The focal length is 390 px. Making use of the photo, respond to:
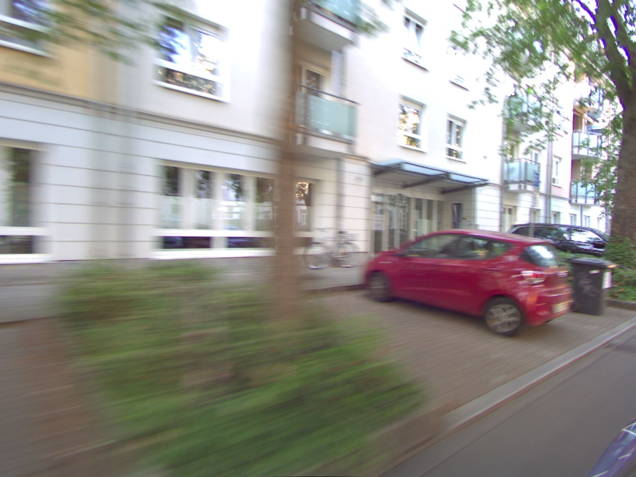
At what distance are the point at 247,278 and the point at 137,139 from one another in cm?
345

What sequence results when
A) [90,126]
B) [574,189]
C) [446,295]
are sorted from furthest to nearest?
[574,189] → [90,126] → [446,295]

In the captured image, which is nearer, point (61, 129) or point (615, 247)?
point (61, 129)

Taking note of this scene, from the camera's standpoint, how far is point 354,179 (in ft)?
38.3

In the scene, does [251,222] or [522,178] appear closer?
[251,222]

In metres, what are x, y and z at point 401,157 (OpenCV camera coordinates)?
(2.77, -2.60, 13.05)

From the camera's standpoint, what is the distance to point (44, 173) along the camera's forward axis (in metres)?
6.94

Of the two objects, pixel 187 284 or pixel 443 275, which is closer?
pixel 187 284

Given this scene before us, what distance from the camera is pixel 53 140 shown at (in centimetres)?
689

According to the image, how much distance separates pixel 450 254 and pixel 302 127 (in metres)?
4.44

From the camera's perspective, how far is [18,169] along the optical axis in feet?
22.2

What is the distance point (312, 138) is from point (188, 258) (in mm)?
3042

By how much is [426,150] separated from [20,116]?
37.9 ft

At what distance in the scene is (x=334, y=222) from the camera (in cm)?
1125

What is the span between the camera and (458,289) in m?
6.38

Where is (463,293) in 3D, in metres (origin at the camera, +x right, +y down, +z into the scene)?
(2.33, 0.84, 6.30)

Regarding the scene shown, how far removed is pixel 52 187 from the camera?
6.91m

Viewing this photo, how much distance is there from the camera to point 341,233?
11.2m

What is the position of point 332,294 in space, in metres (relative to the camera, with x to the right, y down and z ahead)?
(0.28, 1.06, 7.74)

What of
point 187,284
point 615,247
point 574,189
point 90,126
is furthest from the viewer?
point 574,189

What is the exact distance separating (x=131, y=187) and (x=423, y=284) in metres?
5.82

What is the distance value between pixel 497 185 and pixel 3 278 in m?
17.3

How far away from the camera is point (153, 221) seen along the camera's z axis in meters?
8.03
